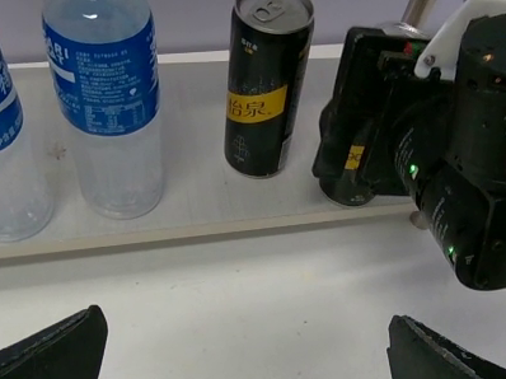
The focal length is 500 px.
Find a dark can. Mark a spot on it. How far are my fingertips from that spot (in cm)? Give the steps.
Where the fingertips would meet: at (245, 324), depth ≈ 14.9 cm
Dark can: at (271, 32), depth ≈ 31.7 cm
Ahead = object depth − fingertip depth = 31.7 − 14.9 = 16.8 cm
Right of the fingertips ≈ 1.0 cm
Down from the fingertips ≈ -16.6 cm
Distance = √(ahead² + right² + down²) = √(16.8² + 1.0² + (-16.6)²) = 23.6 cm
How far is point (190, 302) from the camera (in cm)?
44.4
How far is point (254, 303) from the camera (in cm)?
45.3
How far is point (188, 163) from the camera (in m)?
0.439
